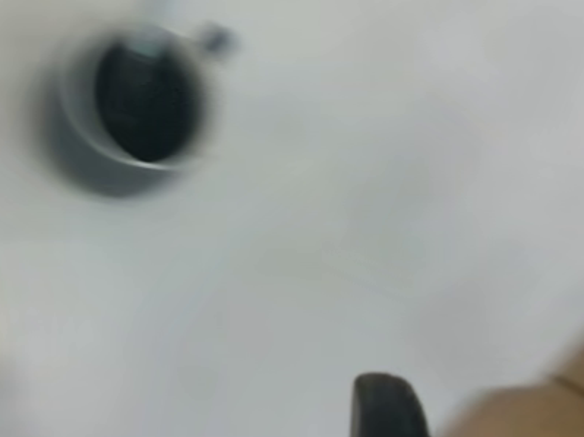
Estimate the camera's range to the cup. Use metres. Digits only.
Answer:
0.518
